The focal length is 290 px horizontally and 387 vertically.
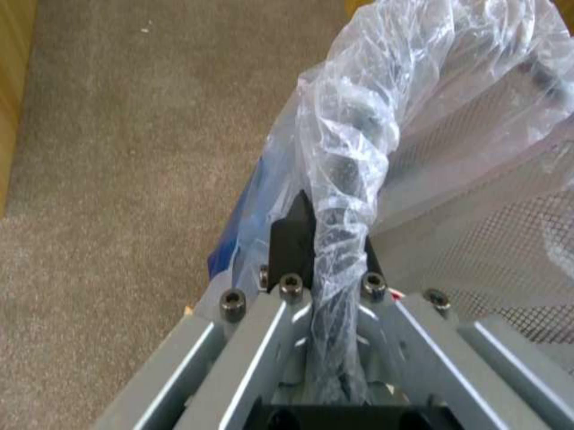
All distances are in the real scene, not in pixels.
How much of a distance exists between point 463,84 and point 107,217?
1.396 ft

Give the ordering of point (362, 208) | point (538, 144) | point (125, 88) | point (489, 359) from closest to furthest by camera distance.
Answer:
point (489, 359) < point (362, 208) < point (538, 144) < point (125, 88)

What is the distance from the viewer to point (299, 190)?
14.1cm

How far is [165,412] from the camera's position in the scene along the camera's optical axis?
0.07m

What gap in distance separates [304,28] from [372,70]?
25.37 inches

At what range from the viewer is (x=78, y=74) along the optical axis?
475 mm

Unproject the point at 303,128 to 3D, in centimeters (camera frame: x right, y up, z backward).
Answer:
(0.8, 2.9, -12.8)

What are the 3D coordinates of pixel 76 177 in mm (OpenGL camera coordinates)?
(-298, 43, -410)

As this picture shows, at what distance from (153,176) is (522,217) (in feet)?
1.45

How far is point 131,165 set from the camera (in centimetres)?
44.0

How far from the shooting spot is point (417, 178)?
188 millimetres

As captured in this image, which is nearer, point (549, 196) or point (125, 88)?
point (549, 196)

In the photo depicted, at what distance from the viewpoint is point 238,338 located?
0.261ft

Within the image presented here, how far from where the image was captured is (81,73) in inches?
18.86

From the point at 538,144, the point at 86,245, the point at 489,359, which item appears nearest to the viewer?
the point at 489,359

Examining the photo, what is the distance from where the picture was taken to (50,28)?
1.633ft

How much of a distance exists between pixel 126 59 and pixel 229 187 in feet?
0.87

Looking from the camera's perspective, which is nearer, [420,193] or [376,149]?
[376,149]

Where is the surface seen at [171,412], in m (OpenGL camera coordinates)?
(-0.028, -0.036, -0.070)

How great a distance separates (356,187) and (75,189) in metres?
0.43

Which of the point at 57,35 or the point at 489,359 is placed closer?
the point at 489,359

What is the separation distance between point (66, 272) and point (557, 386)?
1.473 feet

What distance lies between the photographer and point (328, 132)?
0.398ft
